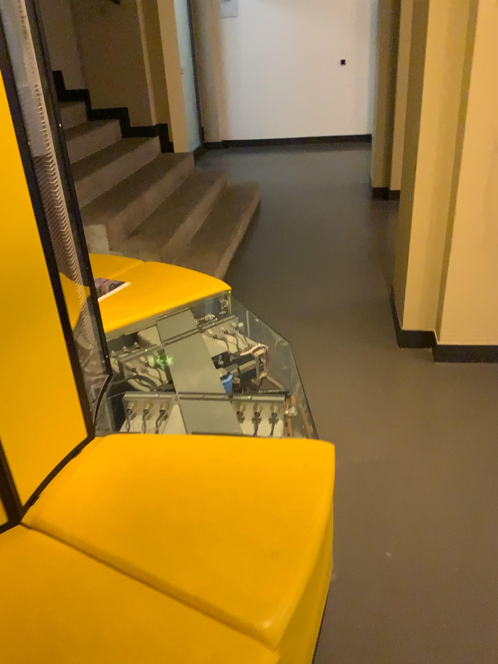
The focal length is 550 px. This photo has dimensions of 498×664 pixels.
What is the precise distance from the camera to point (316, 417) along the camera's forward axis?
219cm

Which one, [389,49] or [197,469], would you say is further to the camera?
[389,49]

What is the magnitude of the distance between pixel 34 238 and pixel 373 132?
434cm

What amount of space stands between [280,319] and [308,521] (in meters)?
1.93

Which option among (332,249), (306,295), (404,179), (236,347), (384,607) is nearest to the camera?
(384,607)

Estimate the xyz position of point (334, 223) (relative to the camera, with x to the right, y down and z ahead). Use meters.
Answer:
(0.68, -0.80, 4.33)

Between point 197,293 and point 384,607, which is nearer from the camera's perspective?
point 384,607

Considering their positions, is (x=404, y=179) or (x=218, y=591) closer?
(x=218, y=591)

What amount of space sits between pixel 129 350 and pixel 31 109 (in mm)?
905

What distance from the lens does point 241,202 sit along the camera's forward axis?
464cm

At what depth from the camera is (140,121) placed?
4.89m

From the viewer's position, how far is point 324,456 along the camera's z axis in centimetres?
124

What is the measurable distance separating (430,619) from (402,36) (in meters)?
4.23

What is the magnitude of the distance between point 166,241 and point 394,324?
62.5 inches

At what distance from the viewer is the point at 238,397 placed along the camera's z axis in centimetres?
154

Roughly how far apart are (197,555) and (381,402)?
139cm

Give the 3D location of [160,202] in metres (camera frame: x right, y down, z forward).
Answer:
(-0.64, -0.90, 4.04)

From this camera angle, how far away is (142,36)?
4.54 m

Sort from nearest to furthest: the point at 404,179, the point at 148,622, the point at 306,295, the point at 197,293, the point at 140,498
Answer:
1. the point at 148,622
2. the point at 140,498
3. the point at 197,293
4. the point at 404,179
5. the point at 306,295

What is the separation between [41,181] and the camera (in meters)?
1.15

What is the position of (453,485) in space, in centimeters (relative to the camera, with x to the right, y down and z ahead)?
(68, 53, 182)

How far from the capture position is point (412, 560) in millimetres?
1575

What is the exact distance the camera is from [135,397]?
160cm
